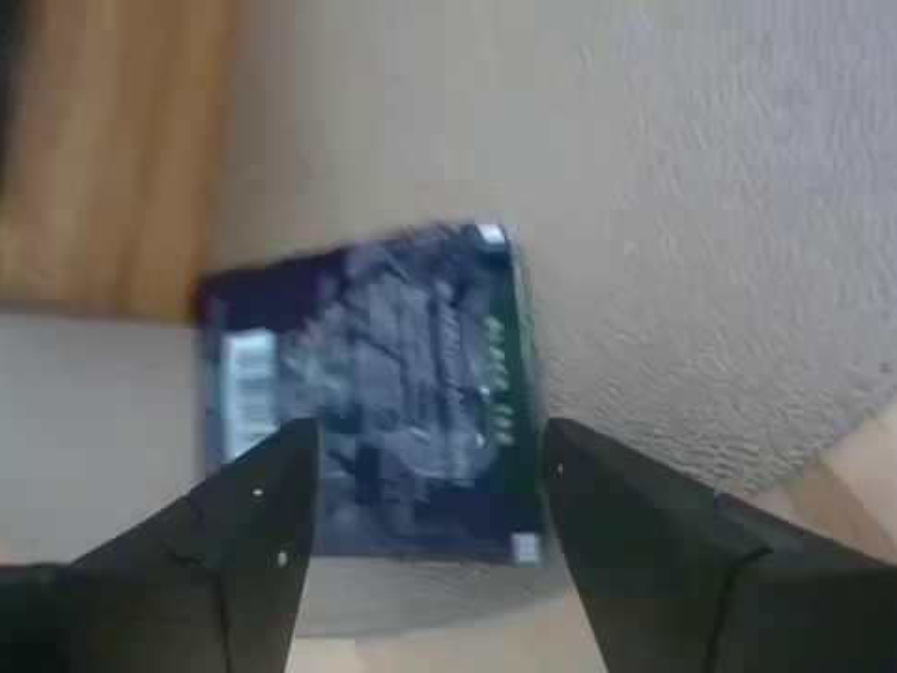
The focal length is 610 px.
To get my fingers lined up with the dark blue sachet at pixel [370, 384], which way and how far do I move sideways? Roughly 12 mm left.
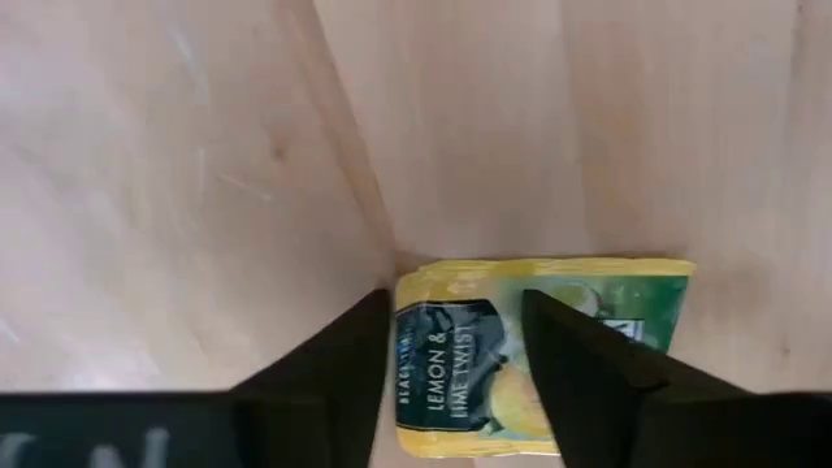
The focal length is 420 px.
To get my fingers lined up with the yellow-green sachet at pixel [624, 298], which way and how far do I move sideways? Roughly 40 mm right.
